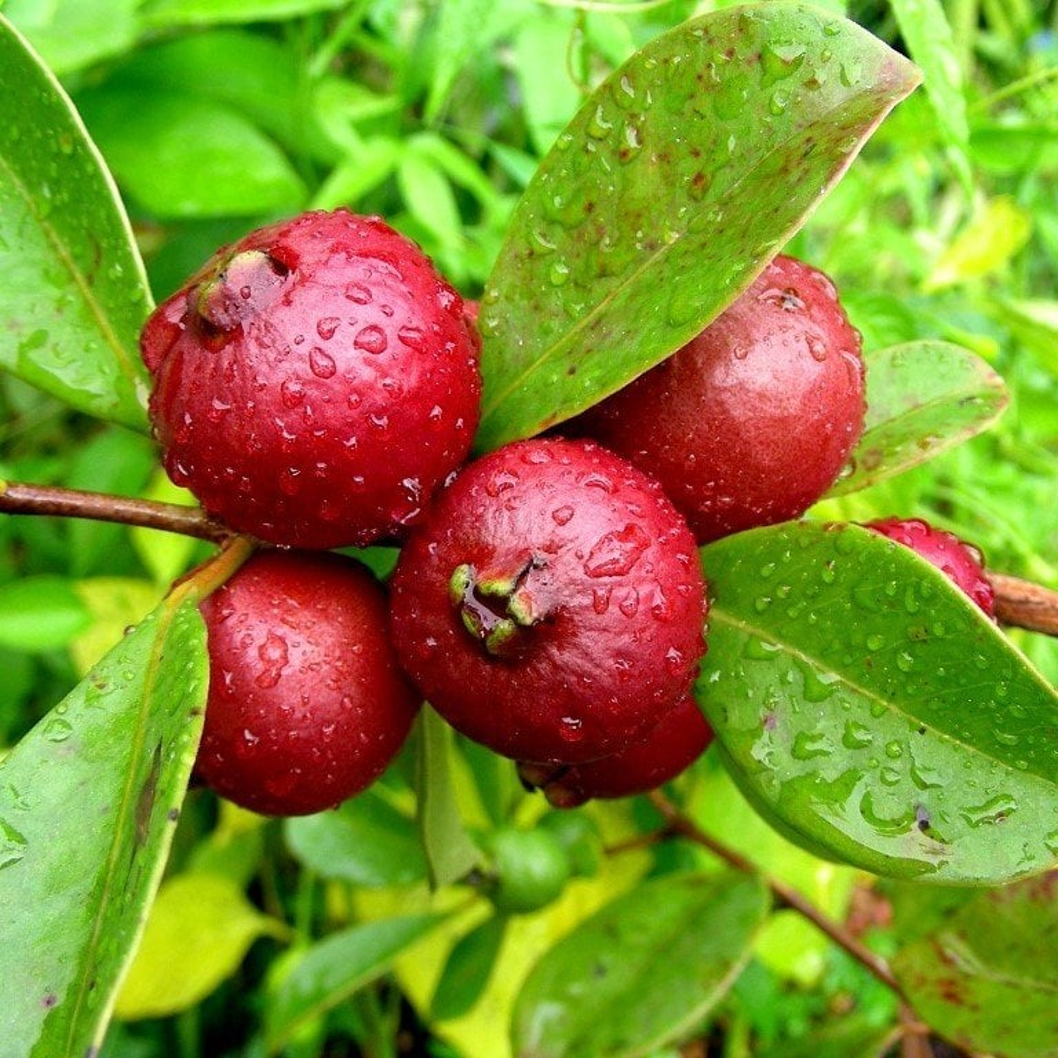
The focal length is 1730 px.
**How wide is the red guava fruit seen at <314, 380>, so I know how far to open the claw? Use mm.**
Roughly 27 mm.

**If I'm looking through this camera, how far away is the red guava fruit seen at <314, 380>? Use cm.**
Around 13.8 cm.

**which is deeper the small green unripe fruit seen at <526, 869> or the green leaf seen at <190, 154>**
I think the green leaf.

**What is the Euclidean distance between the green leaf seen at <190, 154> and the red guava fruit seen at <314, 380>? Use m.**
roughly 0.109 m

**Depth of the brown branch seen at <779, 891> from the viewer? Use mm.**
Somewhere near 216 mm.

